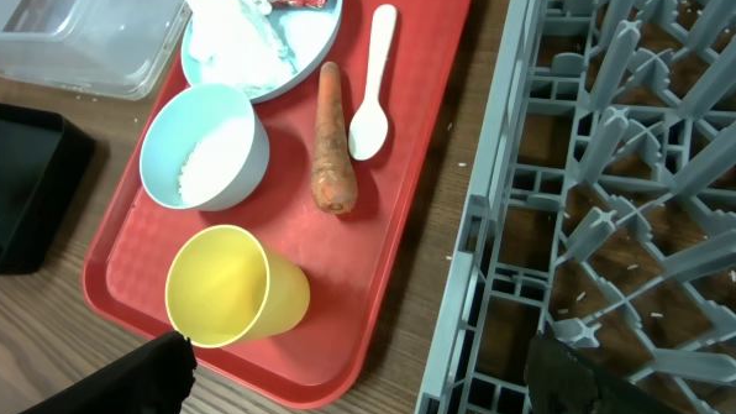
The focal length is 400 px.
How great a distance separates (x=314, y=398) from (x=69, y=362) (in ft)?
0.875

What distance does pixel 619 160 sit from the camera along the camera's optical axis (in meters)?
0.271

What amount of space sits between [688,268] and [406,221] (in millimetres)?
171

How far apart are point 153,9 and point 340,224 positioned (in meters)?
0.343

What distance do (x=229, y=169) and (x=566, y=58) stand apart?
0.292 m

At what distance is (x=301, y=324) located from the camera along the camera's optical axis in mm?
311

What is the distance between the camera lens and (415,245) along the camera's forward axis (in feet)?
0.998

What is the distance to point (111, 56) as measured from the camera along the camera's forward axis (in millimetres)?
414

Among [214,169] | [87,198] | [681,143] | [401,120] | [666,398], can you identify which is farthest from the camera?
[87,198]

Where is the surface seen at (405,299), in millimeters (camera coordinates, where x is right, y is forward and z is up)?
(27, 295, -68)

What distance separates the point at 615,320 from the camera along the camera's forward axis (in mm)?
251

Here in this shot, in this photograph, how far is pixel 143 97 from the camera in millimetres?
450

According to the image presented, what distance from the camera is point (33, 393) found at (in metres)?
0.376

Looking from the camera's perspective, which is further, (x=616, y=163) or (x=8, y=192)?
(x=8, y=192)

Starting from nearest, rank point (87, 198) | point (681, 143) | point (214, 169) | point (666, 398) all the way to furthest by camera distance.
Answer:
point (666, 398) → point (681, 143) → point (214, 169) → point (87, 198)

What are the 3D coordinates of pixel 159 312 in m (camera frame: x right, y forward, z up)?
(-0.188, 0.355, -0.095)

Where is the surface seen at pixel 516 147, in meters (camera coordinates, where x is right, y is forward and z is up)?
(0.108, 0.293, 0.043)

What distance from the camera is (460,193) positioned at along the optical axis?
1.001 feet

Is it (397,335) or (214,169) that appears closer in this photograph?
(397,335)

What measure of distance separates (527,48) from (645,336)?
0.604ft

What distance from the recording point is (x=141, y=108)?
448 mm

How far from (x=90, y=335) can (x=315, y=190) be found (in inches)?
10.84

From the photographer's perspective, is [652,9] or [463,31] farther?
[463,31]
